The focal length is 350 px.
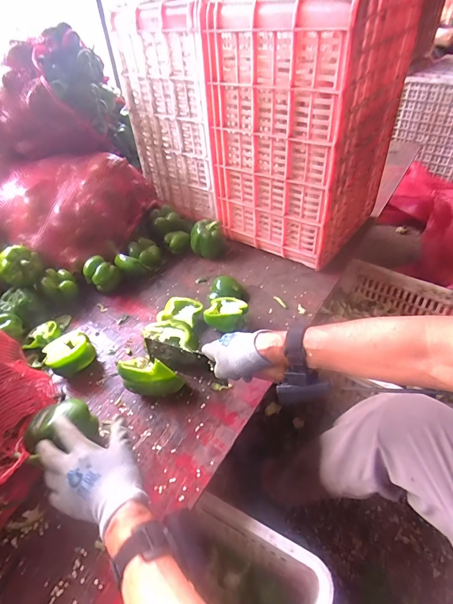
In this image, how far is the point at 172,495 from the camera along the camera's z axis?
484mm

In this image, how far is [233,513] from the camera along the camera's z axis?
52.5 cm

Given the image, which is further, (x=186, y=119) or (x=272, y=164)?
(x=186, y=119)

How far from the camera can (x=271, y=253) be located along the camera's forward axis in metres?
0.881

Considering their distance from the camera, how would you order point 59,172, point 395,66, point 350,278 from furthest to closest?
point 350,278 → point 59,172 → point 395,66

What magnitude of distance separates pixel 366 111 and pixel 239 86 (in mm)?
274

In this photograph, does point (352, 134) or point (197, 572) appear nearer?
point (197, 572)

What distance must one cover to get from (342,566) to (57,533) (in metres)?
0.592

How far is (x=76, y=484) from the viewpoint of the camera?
391 millimetres

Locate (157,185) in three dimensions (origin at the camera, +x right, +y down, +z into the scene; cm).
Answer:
(-20.4, -34.5, 101.4)

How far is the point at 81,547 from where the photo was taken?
0.444 meters

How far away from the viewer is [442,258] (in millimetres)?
1274

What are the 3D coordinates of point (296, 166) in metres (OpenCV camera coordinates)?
(0.143, -0.278, 0.713)

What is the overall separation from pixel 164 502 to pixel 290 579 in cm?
31.1

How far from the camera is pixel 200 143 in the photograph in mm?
835

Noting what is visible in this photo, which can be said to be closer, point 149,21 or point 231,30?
point 231,30

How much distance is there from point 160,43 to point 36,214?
478mm

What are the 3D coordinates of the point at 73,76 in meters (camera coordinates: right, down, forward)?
(-0.381, -0.561, 0.851)

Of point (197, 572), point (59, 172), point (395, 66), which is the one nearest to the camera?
point (197, 572)

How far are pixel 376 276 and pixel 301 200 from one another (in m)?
0.353

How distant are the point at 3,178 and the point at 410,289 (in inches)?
42.79

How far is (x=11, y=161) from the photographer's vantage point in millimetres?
855

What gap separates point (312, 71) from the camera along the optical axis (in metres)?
0.659
